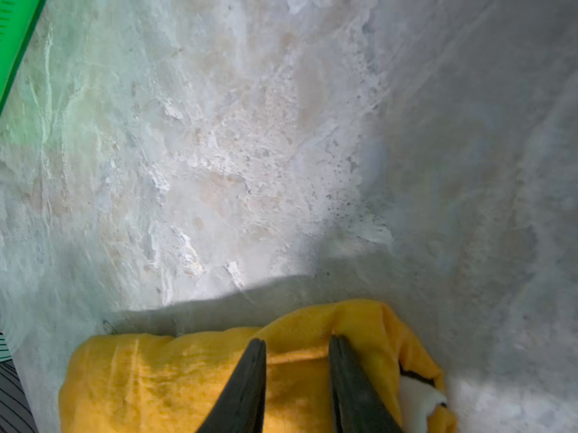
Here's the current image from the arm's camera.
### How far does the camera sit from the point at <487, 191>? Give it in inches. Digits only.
2.9

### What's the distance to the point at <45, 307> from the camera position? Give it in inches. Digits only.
12.2

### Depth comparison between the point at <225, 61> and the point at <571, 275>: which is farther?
point at <225, 61>

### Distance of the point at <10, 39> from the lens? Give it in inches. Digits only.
6.9

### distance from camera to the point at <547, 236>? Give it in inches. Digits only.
2.7

